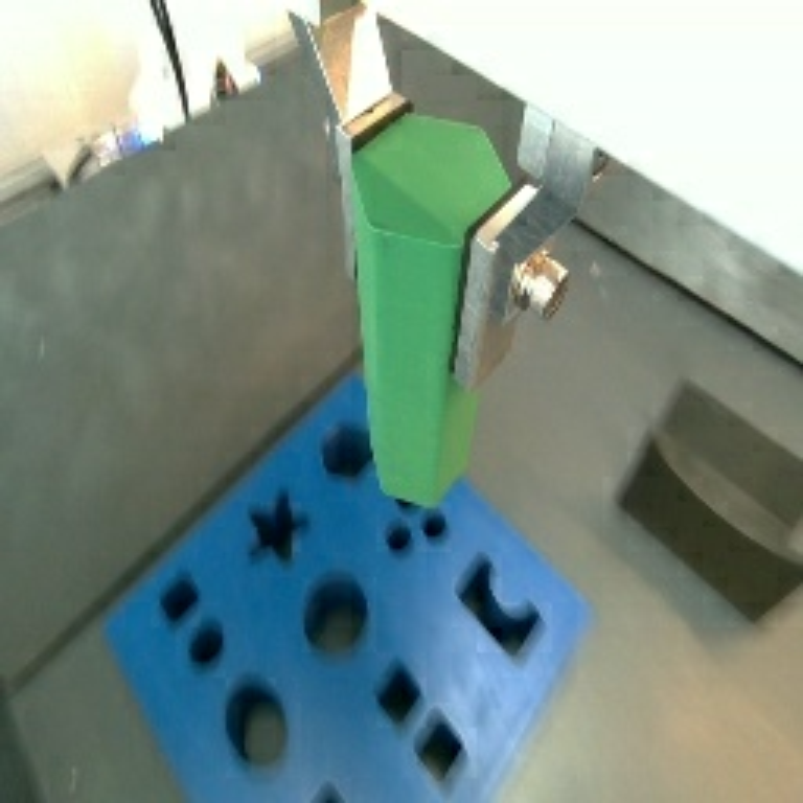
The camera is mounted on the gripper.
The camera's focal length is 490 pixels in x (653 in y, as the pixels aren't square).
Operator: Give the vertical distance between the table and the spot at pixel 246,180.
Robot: Around 126 mm
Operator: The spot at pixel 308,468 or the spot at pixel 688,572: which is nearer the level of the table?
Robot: The spot at pixel 688,572
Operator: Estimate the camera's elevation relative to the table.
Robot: Around 358 mm
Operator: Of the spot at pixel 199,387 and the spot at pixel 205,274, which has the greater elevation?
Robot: The spot at pixel 205,274
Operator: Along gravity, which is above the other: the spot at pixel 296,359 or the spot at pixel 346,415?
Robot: The spot at pixel 346,415
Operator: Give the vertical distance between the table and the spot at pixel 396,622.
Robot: Around 49 mm
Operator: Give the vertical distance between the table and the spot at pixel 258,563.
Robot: Around 48 mm
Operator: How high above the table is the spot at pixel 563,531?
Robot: Around 0 mm
